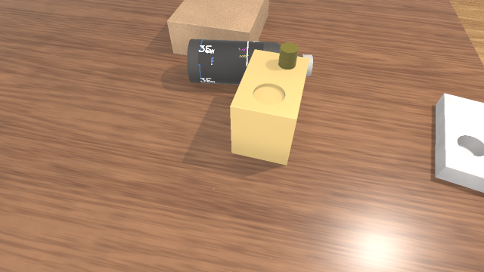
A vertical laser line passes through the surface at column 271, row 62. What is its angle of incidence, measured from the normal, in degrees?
Approx. 0°
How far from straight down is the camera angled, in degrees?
Approx. 40°
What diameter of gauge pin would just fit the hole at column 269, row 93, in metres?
Approx. 0.034 metres
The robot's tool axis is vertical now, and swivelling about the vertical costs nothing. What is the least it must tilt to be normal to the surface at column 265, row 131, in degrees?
Approx. 90°
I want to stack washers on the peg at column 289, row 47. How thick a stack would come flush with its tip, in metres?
Approx. 0.022 metres
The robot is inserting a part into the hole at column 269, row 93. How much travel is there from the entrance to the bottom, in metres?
Approx. 0.004 metres
